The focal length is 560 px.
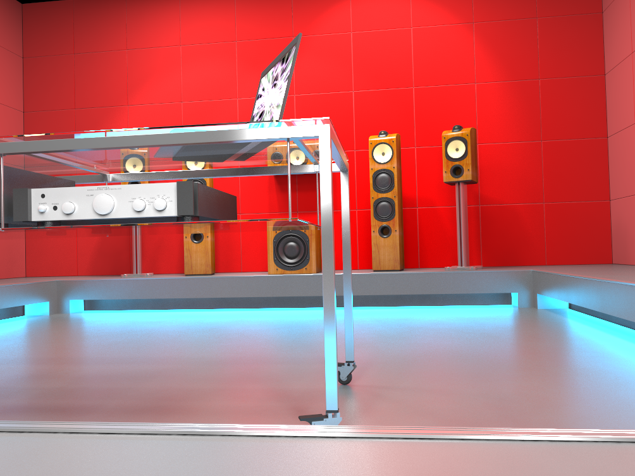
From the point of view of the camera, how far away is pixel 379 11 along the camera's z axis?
15.4 feet

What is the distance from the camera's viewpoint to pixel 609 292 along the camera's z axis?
244cm

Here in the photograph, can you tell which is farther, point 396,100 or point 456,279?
point 396,100

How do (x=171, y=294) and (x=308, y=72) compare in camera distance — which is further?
(x=308, y=72)

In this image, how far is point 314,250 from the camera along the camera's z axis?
162 inches

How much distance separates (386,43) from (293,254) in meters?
1.98

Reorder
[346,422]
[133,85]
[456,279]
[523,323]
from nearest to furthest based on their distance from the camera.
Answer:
[346,422] → [523,323] → [456,279] → [133,85]

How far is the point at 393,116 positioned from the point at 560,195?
148cm

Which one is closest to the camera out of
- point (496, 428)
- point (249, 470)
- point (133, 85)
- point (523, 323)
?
point (249, 470)

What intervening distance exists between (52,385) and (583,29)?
4.55m

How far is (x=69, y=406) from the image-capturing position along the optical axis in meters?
1.54

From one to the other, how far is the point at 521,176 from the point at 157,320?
3.00 m

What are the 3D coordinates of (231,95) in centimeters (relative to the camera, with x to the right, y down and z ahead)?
(-74, -123, 485)

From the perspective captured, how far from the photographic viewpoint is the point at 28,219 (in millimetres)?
1299

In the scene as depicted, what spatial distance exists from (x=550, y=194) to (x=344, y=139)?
172 cm

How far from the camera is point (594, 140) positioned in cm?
446

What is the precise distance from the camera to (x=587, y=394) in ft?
4.99

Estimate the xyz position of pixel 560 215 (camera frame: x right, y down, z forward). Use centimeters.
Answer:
(193, -18, 448)

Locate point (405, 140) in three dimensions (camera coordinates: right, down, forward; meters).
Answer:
(0.73, -0.81, 4.65)

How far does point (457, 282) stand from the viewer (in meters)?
3.80

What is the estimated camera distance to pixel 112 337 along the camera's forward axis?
2.86 metres

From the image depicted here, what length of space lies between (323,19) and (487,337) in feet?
10.7
